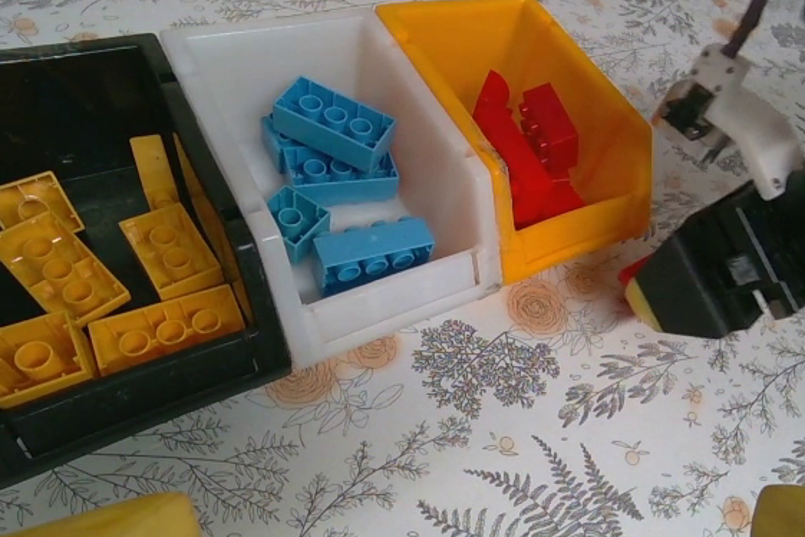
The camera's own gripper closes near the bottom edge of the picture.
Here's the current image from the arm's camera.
Euclidean distance to the orange-yellow bin located at (610,158) from fingertips ... 31.2 cm.
